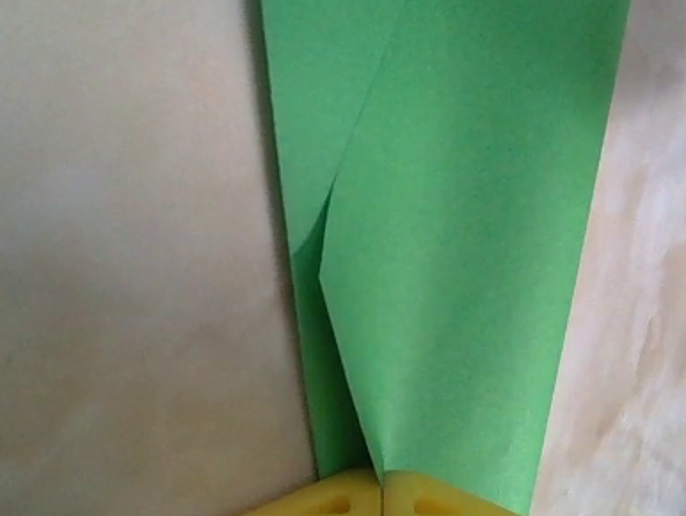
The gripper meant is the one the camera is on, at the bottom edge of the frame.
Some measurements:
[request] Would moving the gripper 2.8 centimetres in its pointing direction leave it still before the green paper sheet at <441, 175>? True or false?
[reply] False
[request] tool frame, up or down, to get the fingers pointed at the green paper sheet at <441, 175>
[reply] Up
